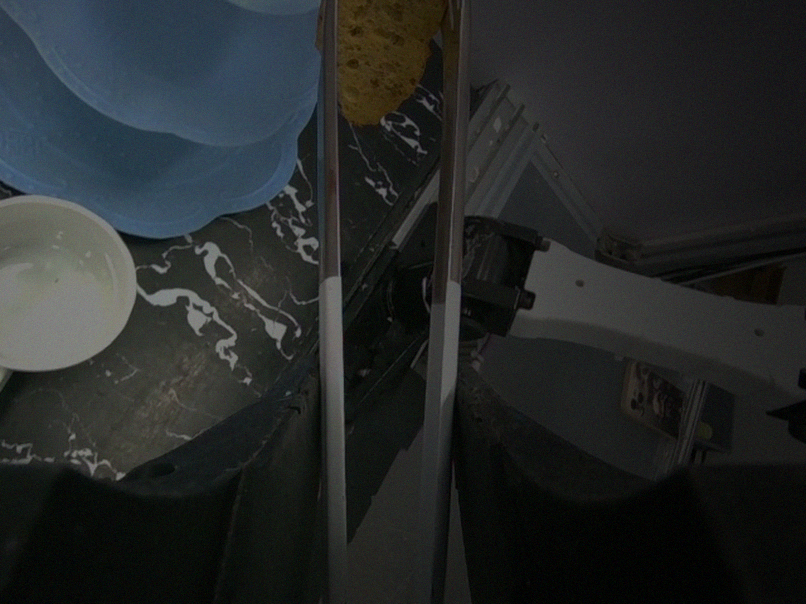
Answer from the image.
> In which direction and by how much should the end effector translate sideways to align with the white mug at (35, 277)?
left by 0.210 meters
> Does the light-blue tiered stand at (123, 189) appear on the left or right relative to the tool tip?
left
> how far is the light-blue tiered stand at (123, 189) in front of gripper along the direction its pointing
roughly 0.217 meters
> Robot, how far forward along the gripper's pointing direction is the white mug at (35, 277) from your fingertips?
roughly 0.135 meters
